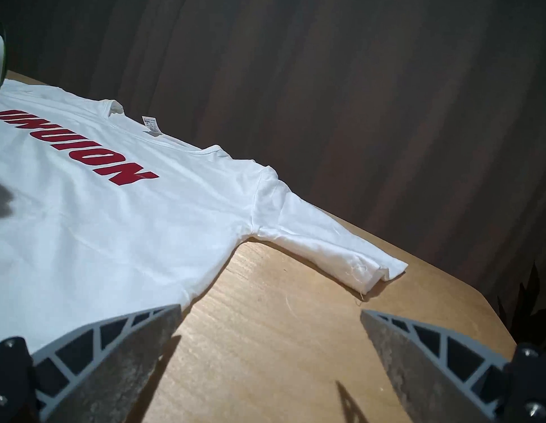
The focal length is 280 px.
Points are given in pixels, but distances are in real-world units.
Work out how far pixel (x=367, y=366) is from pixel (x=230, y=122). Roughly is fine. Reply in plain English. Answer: Best guess: 102 centimetres.
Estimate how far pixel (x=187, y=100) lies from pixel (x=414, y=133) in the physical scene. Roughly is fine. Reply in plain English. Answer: Roughly 84 centimetres in a straight line.
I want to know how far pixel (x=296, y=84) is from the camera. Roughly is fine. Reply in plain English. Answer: About 96 centimetres.
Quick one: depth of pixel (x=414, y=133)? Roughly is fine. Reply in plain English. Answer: Maybe 87 centimetres.
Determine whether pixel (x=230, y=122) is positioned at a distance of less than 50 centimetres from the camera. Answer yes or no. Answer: No.
